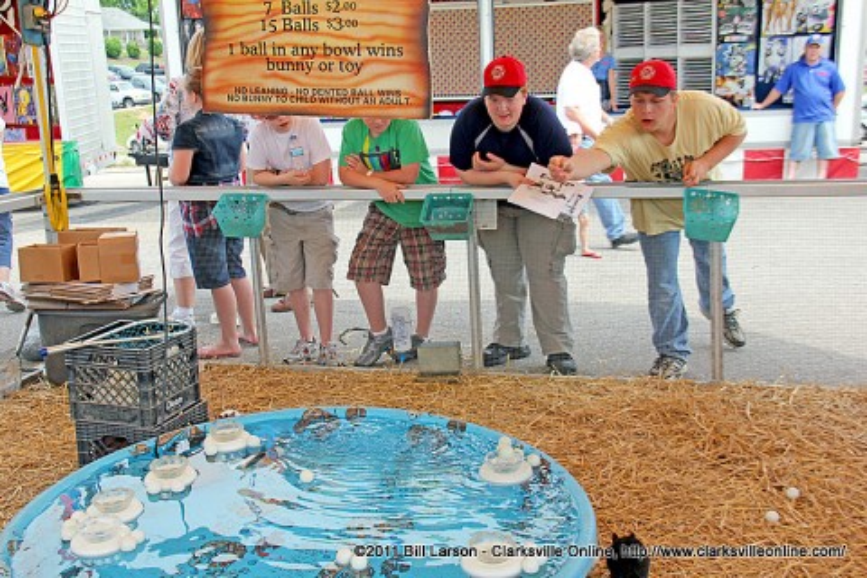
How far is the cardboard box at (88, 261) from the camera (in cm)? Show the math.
Opposite edges: (86, 242), (90, 282)
Actual span ~ 24.3 cm
Span in the image = sqrt((90 - 86)**2 + (282 - 242)**2) = 40 px
Focal length ~ 970 px
Depth = focal length * actual span / span in the image = 970 * 24.3 / 40 = 589.3 cm
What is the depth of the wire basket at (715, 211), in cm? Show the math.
Opposite edges: (683, 210), (739, 210)
Actual span ~ 29.6 cm
Span in the image = 739 - 683 = 56 px
Depth = focal length * actual span / span in the image = 970 * 29.6 / 56 = 512.7 cm
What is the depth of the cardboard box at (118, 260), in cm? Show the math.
Opposite edges: (119, 231), (119, 283)
Actual span ~ 31.1 cm
Span in the image = 283 - 231 = 52 px
Depth = focal length * actual span / span in the image = 970 * 31.1 / 52 = 580.1 cm
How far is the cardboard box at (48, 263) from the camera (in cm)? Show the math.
Opposite edges: (18, 264), (77, 262)
Actual span ~ 35.8 cm
Span in the image = sqrt((77 - 18)**2 + (264 - 262)**2) = 59 px
Depth = focal length * actual span / span in the image = 970 * 35.8 / 59 = 588.6 cm
